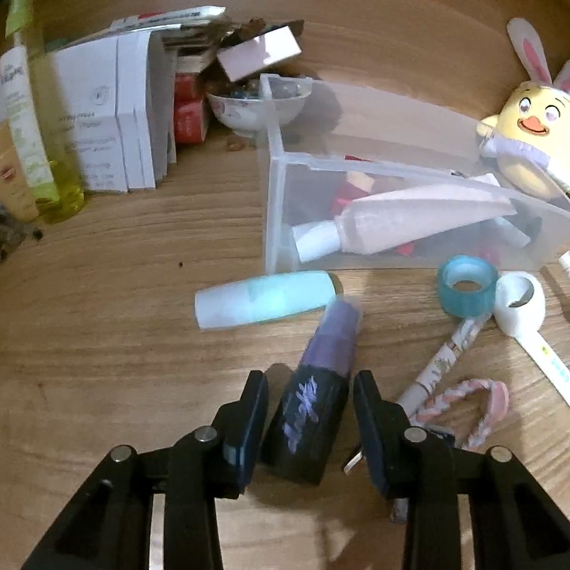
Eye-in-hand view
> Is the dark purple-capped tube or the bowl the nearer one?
the dark purple-capped tube
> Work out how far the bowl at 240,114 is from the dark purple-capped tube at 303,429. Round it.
~26 centimeters
